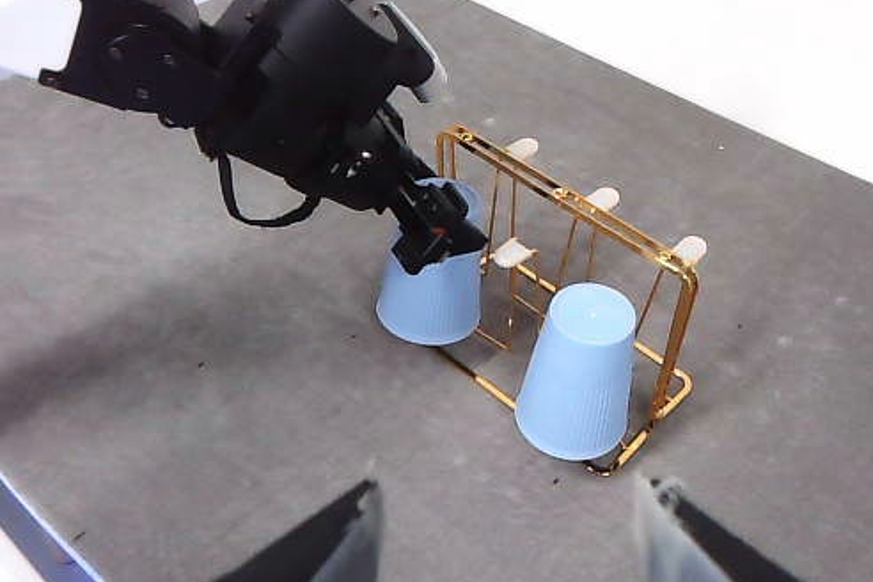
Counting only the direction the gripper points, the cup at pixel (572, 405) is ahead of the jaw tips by 14.2 inches.
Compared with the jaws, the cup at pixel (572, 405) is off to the right.
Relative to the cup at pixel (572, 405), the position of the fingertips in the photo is lower.
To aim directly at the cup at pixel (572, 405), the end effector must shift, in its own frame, down.
